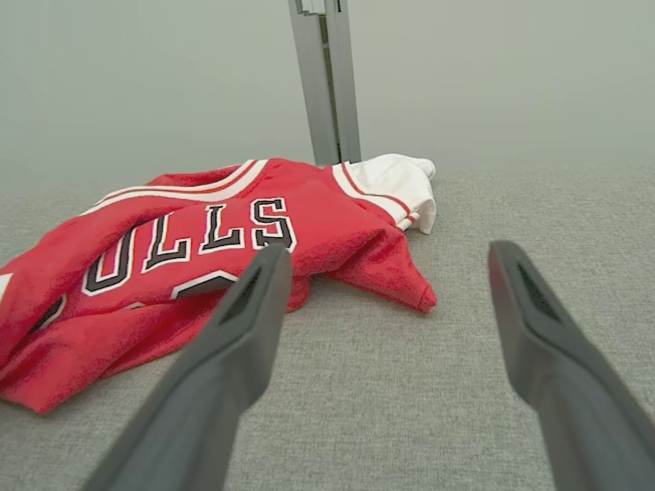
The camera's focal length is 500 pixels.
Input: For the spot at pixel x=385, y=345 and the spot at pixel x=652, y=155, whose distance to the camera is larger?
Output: The spot at pixel x=652, y=155
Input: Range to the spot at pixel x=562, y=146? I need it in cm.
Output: 69.2 cm
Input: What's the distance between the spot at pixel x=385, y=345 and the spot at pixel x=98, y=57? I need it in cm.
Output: 69.9 cm
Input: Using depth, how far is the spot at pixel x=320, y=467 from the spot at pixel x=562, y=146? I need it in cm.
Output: 63.8 cm
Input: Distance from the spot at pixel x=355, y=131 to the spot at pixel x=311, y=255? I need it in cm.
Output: 51.4 cm
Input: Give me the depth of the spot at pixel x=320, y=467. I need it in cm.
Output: 21.0 cm
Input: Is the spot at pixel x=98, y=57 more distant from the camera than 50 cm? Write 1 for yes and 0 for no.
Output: 1
